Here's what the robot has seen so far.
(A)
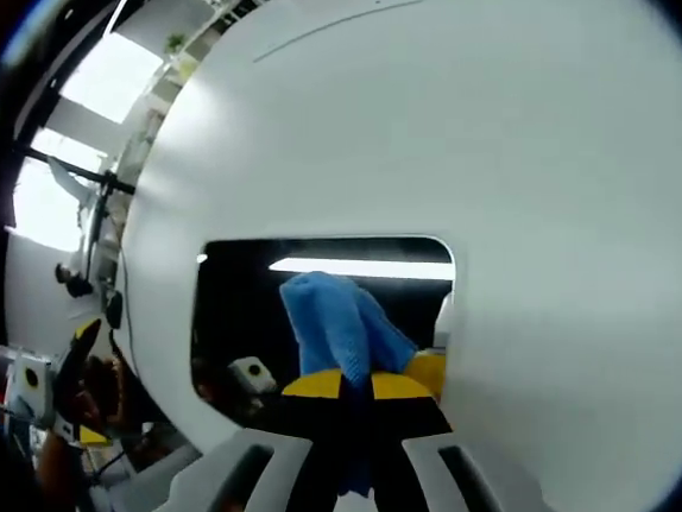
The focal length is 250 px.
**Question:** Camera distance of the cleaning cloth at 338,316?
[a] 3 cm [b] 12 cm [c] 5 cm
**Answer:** [b]

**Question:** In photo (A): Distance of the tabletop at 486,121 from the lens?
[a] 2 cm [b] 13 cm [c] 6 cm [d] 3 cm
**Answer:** [b]

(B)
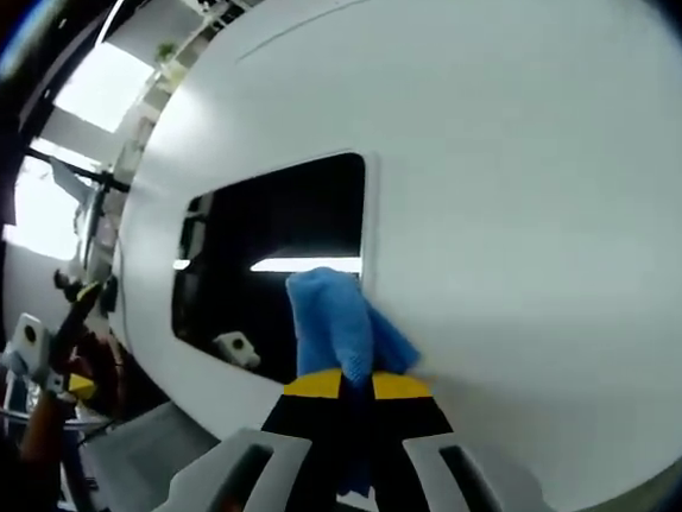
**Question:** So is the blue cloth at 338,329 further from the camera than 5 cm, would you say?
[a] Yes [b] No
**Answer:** [a]

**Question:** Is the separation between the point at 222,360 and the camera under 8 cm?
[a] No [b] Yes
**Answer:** [a]

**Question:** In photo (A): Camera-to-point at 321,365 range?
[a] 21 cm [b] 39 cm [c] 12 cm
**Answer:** [c]

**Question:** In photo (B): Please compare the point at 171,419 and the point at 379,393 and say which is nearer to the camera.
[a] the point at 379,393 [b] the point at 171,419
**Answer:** [a]

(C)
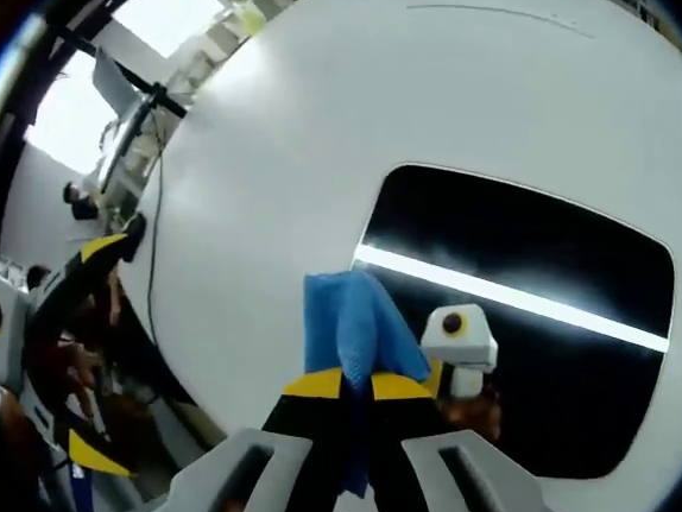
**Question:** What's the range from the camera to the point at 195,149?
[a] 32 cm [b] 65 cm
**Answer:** [a]

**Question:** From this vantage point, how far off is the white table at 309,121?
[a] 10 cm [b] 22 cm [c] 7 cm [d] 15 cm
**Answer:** [b]

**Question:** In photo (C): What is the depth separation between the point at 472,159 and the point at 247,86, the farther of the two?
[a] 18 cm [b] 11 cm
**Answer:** [a]

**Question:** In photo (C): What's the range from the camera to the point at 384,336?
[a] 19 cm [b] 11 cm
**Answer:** [b]

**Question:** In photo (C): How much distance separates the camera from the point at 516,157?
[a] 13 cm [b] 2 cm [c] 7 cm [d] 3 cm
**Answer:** [a]

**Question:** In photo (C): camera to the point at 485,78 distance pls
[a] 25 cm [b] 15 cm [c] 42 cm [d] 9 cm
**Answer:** [b]

